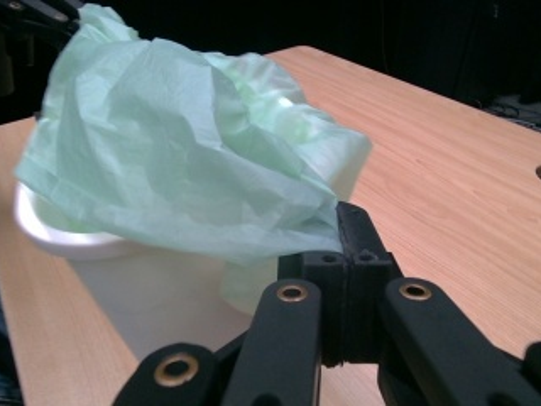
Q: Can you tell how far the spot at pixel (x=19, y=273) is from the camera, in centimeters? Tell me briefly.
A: The depth of the spot at pixel (x=19, y=273) is 32.4 cm.
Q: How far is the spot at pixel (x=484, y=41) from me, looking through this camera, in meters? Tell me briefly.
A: The spot at pixel (x=484, y=41) appears at a camera distance of 1.494 m.
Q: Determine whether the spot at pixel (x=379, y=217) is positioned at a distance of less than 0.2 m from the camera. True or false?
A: False
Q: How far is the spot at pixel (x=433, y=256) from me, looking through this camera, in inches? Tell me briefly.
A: The spot at pixel (x=433, y=256) has a depth from the camera of 12.4 in.
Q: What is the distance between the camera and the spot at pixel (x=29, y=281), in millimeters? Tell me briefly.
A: The depth of the spot at pixel (x=29, y=281) is 317 mm.
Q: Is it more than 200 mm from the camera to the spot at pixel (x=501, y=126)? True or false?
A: True
